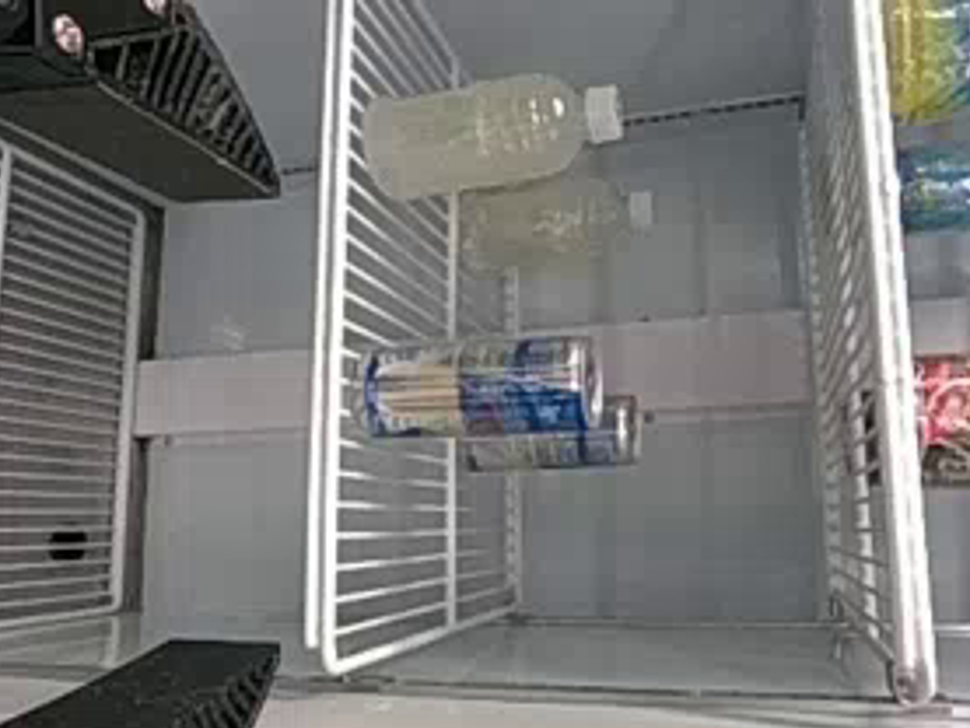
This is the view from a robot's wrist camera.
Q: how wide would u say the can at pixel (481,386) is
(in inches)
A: 2.0 inches
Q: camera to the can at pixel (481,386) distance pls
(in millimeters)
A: 410 millimeters
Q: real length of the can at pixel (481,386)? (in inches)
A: 5.2 inches
